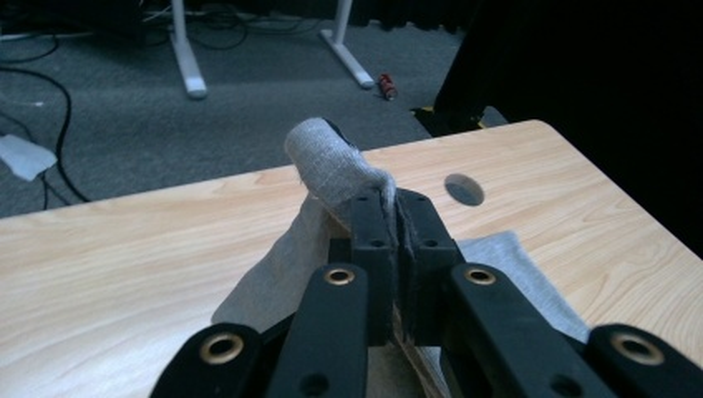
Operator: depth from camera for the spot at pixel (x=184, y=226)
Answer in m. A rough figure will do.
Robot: around 0.30 meters
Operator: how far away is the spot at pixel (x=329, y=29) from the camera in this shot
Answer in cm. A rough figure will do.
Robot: around 199 centimeters
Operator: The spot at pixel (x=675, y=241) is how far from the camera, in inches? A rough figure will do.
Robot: around 18 inches
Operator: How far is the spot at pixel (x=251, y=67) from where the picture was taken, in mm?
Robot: around 1580 millimeters
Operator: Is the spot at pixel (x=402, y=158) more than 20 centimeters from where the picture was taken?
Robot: yes
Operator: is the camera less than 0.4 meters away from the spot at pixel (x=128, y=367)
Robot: yes
